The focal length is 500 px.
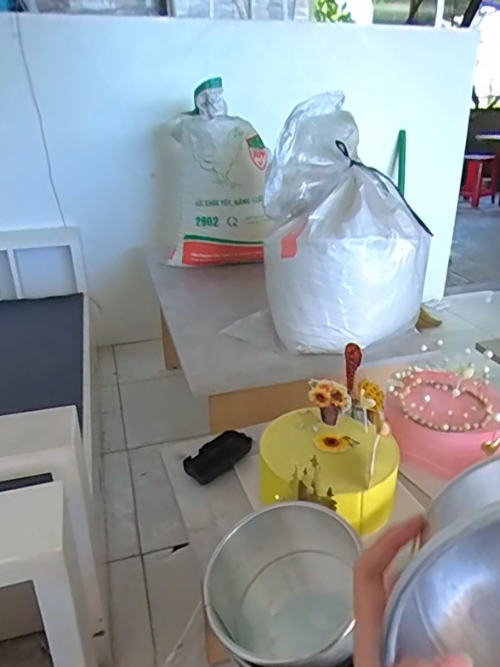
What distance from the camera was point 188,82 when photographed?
6.627ft

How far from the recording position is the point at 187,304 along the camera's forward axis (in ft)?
4.203

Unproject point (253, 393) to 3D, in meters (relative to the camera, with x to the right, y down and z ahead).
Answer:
(0.008, 0.127, 1.063)

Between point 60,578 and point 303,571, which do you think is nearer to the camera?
point 303,571

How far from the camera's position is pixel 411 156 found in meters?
2.373

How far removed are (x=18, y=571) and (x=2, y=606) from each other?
18.58 inches

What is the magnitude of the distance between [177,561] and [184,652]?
0.730ft

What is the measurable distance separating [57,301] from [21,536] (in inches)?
52.38

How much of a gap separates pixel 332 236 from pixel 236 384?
0.355 meters

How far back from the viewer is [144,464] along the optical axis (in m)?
1.488

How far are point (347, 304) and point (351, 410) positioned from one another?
1.230 ft

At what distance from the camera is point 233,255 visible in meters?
1.598

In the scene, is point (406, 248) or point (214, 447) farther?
point (406, 248)

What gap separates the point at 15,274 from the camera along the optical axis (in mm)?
1863

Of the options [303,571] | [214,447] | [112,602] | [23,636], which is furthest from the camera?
[112,602]

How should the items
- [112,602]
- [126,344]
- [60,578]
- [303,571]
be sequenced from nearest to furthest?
[303,571] < [60,578] < [112,602] < [126,344]

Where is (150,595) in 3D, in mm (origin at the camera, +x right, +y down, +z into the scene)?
(-221, 581, 1114)

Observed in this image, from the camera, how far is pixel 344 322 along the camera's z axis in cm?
104.2

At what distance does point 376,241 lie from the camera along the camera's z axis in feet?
3.321

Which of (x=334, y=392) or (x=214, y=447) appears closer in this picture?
(x=334, y=392)

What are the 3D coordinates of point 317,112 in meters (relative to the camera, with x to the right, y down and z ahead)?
(0.157, -0.511, 1.165)

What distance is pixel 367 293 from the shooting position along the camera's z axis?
1036 mm

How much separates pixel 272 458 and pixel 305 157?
2.358 feet
